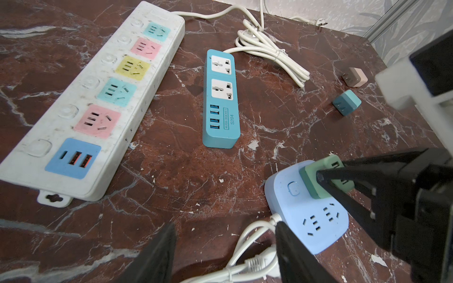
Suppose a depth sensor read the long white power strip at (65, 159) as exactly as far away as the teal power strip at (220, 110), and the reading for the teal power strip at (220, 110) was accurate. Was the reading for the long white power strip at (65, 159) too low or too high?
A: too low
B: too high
B
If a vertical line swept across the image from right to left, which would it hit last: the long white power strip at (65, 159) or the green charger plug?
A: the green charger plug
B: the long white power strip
B
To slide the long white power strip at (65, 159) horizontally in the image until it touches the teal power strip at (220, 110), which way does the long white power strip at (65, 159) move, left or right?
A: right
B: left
A
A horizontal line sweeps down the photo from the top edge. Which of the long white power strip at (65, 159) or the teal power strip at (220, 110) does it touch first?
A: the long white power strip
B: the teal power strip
B
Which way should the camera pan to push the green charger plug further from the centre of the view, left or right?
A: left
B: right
A
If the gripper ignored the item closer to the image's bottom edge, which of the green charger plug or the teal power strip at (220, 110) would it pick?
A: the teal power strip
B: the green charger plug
A
